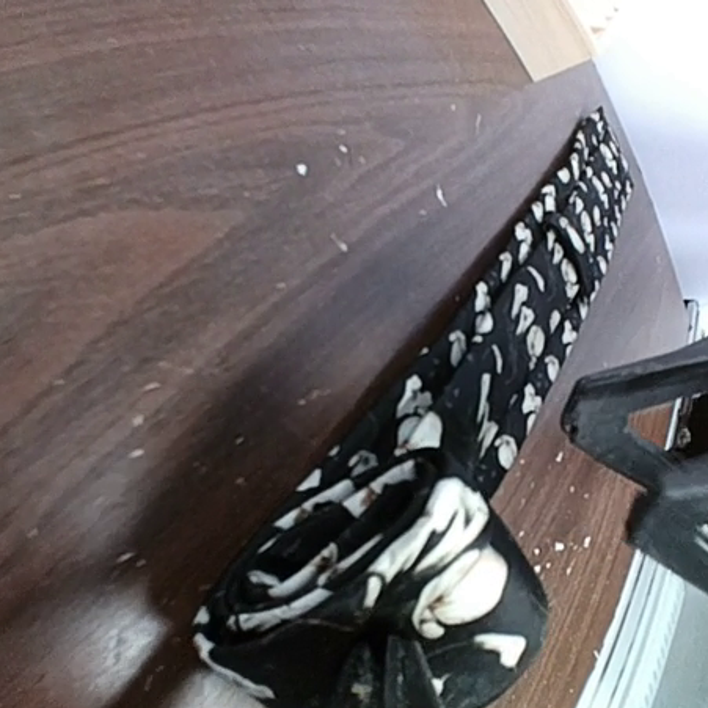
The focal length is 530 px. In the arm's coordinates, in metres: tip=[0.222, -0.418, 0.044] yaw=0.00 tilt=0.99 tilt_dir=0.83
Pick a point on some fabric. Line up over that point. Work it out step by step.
Fabric: at (380, 613)
Where the gripper would land: (280, 631)
Offset right in the image ~ -0.008 m, ignoring height (the point only appears right of the landing spot because of the viewpoint)
Offset up in the image ~ 0.012 m
Image right, in the arm's axes = (cos(yaw), sin(yaw)) = (cos(0.00), sin(0.00)) = (1.000, 0.000)
Image up, in the arm's axes = (-sin(yaw), cos(yaw)) = (0.000, 1.000)
Move = offset right * image right + offset up * image up = -0.008 * (1.000, 0.000) + 0.012 * (0.000, 1.000) = (-0.008, 0.012) m
New position = tip + move = (0.222, -0.418) + (-0.008, 0.012) = (0.214, -0.406) m
Length of the move = sqrt((-0.008)**2 + 0.012**2) = 0.014 m
Lined up already (within 0.02 m)? 0.014 < 0.02, so yes
